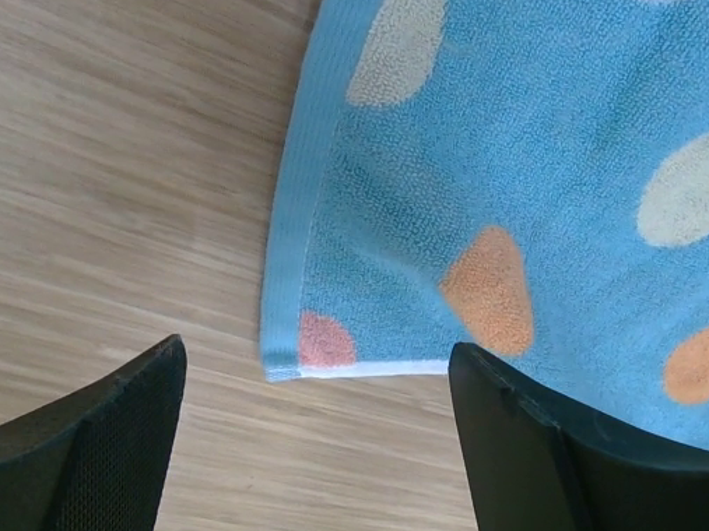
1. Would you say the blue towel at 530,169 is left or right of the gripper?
right
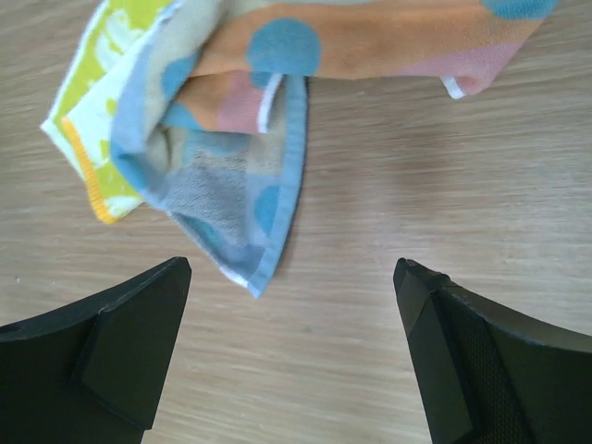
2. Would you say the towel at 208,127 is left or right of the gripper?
left
